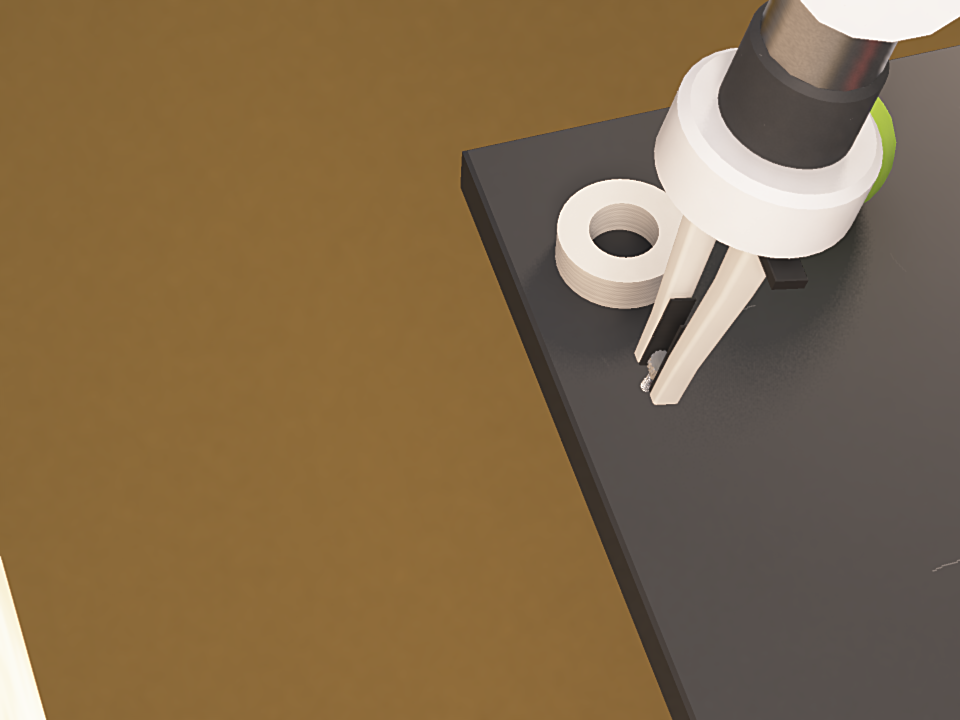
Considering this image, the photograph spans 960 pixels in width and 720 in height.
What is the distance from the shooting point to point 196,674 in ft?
8.106

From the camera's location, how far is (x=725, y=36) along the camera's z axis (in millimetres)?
2848

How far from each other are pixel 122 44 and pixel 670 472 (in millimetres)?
1336

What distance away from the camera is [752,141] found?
1.355 metres

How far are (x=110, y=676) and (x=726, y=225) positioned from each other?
118.4 centimetres

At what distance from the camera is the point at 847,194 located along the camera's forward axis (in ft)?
4.479

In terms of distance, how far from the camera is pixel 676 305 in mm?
1470

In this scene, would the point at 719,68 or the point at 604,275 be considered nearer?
the point at 719,68

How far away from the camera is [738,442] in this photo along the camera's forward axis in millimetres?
1580

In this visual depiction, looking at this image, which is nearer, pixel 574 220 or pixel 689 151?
pixel 689 151

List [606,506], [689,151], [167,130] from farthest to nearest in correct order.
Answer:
[167,130]
[606,506]
[689,151]

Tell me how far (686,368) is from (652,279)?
0.149 meters

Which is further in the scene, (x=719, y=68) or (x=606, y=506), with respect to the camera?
(x=606, y=506)

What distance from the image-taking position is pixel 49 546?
253.0cm

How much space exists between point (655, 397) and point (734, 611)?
107 millimetres

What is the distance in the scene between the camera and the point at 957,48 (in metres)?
1.727

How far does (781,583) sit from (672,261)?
6.41 inches

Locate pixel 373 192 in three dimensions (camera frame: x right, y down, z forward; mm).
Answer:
(-81, -128, 2737)

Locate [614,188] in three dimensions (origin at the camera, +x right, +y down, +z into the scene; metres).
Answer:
(0.062, -0.078, 1.641)

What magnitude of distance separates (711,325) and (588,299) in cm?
19.2

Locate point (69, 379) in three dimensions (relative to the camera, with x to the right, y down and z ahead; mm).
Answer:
(-300, 14, 2620)

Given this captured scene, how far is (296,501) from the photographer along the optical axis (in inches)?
100.84

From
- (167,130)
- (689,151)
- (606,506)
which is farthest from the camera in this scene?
(167,130)
